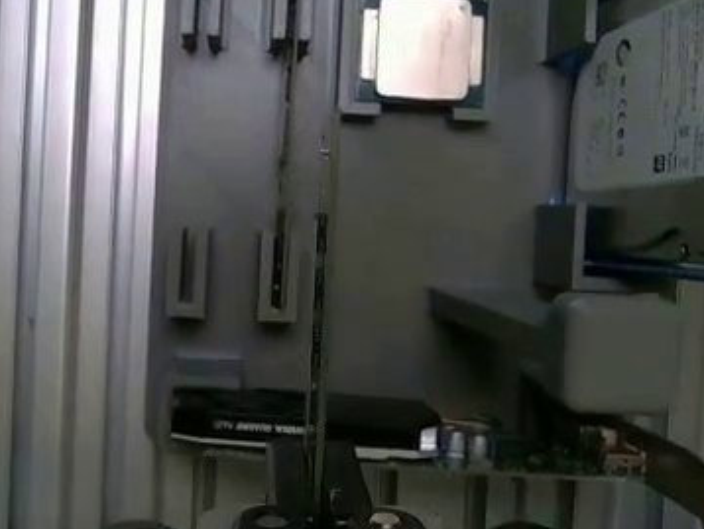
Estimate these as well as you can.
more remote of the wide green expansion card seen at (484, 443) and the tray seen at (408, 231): tray
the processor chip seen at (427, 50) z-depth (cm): 32
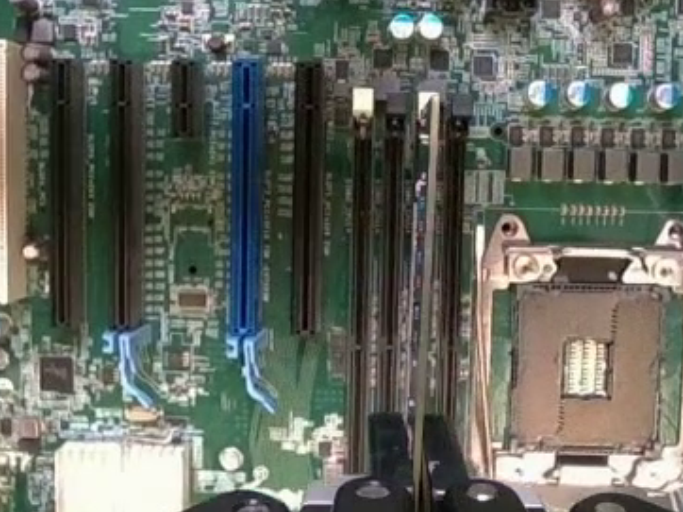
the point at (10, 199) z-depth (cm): 24
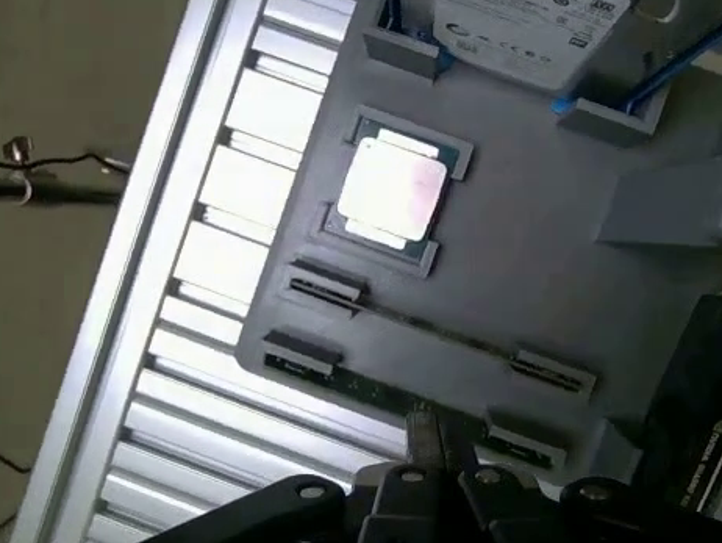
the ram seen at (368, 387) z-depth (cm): 28
